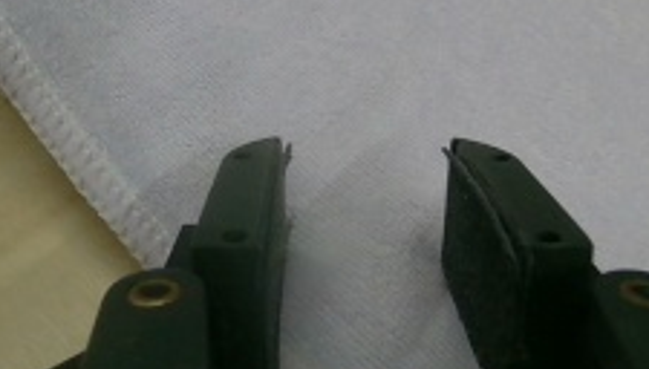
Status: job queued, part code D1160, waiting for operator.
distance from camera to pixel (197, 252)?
approximately 7.5 centimeters
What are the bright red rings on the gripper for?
The rings on the gripper aren't bright red; they are a brassy gold colour.
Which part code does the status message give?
The status message gives part code D1160.
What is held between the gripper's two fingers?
Nothing is held between the fingers, which are open.
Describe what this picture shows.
Two dark gripper fingers stand apart in front of a pale cloth with a stitched edge, with a yellowish surface showing at the left.
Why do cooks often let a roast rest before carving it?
Resting helps the meat keep more of its juices when it is cut.
